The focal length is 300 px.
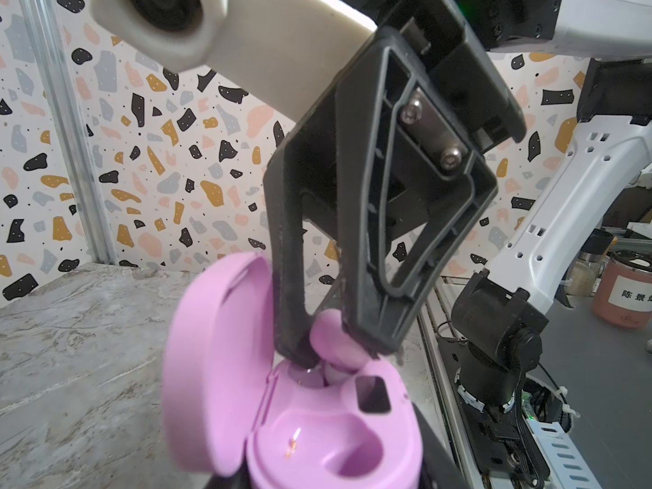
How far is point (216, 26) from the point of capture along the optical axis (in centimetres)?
9.9

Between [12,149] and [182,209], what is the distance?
283mm

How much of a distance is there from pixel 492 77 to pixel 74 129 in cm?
79.6

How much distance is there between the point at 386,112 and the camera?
0.09m

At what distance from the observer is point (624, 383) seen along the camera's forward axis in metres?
0.41

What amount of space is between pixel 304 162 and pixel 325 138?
0.046ft

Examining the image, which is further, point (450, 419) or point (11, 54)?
point (11, 54)

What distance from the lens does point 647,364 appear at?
44.0 centimetres

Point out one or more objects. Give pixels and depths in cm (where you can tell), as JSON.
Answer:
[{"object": "lilac charging case", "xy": [328, 439], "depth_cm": 6.8}, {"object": "lilac earbud", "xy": [337, 336]}]

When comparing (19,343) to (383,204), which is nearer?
(383,204)

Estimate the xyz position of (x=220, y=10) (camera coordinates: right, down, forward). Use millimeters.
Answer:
(-32, -67, 96)

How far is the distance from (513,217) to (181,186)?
0.72 metres

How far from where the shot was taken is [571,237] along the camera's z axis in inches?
11.83

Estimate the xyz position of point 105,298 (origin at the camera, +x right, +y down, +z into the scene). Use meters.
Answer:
(-0.401, 0.093, 0.561)

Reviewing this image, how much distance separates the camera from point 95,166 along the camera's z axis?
0.68 m

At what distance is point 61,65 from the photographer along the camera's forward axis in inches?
23.70

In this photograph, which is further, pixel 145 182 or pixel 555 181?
pixel 145 182

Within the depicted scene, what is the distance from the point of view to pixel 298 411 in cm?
7.3
